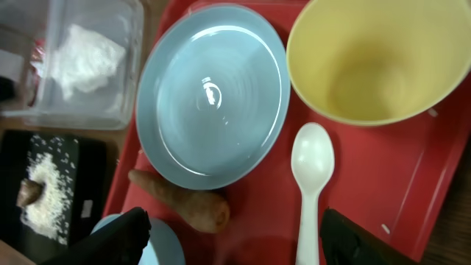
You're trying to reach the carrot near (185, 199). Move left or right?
Pretty sure it's left.
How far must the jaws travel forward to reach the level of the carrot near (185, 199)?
10 cm from the fingertips.
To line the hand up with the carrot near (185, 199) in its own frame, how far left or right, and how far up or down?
It's 5 cm to the left and 8 cm down.
